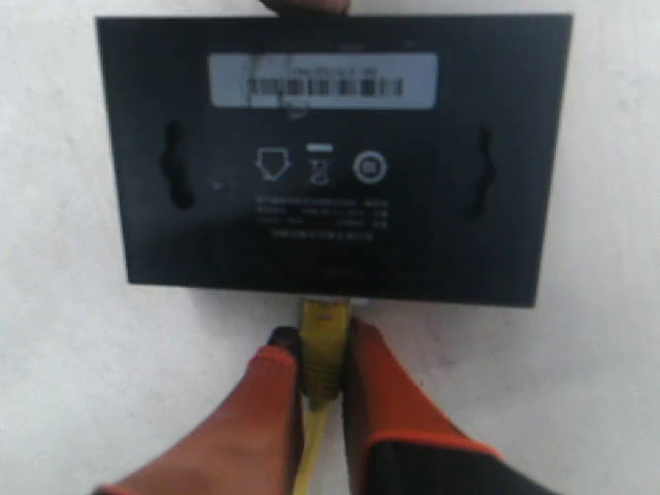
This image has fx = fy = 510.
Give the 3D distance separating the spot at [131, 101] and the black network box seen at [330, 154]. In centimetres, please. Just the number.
3.8
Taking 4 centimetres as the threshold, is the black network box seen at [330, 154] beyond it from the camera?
Yes.
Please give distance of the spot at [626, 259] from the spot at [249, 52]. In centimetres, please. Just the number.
10.3
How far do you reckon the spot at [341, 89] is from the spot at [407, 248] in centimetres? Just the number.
3.1
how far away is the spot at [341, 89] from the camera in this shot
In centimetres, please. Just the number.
8.8
